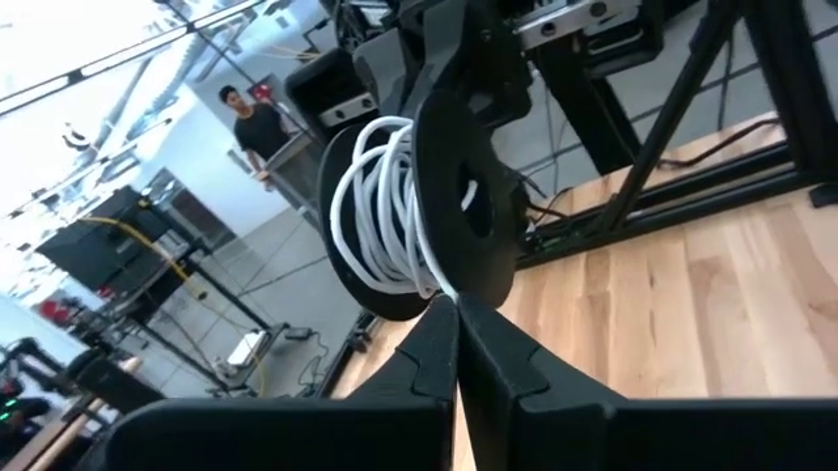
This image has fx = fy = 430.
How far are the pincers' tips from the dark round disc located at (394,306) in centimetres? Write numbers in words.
three centimetres

